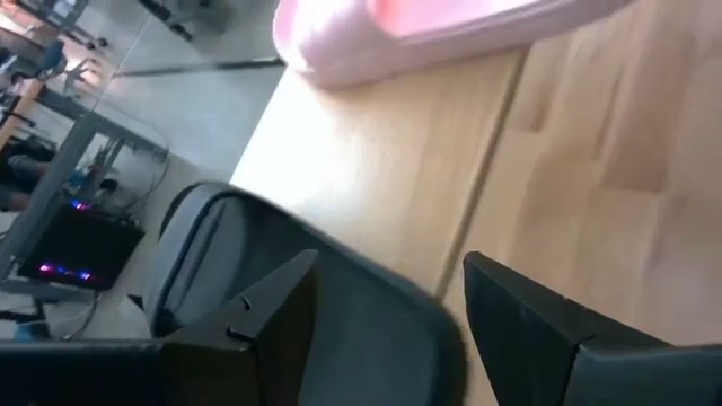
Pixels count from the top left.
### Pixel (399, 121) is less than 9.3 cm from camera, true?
nope

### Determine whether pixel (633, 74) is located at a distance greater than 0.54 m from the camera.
nope

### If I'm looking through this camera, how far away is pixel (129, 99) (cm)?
Looks like 356.8 cm.

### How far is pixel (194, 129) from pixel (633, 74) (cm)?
About 276.1 cm apart.

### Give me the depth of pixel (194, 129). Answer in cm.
261.3 cm.

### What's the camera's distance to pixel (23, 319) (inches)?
Around 98.3 in.

